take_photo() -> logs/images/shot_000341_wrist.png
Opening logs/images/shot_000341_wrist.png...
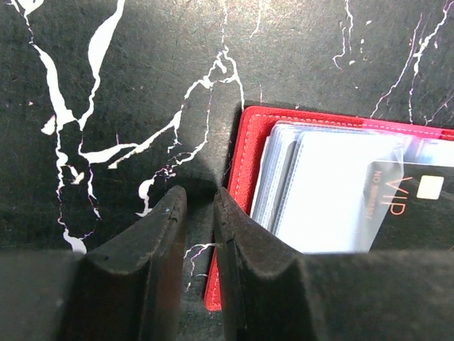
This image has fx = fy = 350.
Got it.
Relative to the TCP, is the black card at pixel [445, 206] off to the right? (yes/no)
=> yes
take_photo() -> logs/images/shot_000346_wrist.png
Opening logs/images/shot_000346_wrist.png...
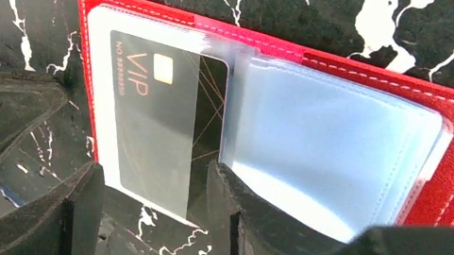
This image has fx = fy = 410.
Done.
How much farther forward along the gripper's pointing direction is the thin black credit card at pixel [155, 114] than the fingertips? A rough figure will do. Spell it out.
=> three centimetres
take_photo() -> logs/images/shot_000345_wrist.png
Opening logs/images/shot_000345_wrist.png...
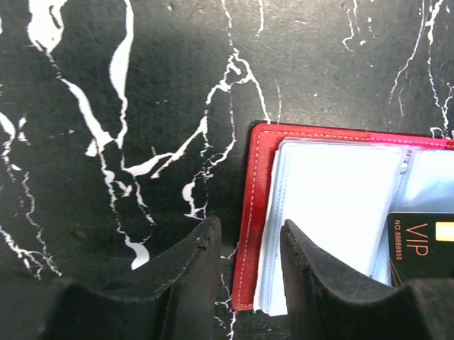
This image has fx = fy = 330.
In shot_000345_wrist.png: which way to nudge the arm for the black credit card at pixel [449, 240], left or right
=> right
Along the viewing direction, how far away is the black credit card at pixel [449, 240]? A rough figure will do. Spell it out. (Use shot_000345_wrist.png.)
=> sixteen centimetres
